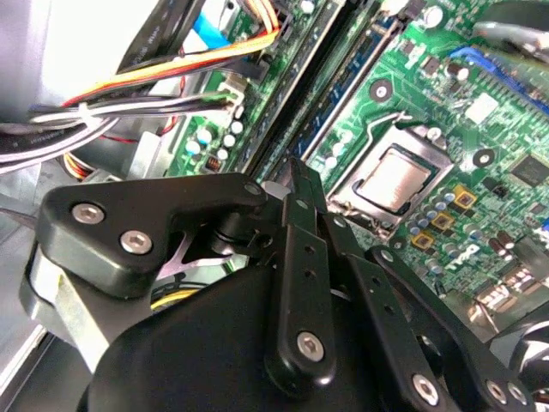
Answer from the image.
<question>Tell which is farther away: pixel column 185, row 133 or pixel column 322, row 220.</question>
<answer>Pixel column 185, row 133.</answer>
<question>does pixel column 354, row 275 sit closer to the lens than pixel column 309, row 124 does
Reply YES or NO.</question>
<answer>YES.</answer>
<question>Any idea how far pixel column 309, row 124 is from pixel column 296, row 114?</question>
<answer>0.01m.</answer>
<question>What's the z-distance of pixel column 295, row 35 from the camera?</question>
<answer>0.16m.</answer>
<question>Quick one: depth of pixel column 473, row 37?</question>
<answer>0.16m.</answer>
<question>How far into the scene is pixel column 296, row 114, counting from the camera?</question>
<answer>0.18m.</answer>
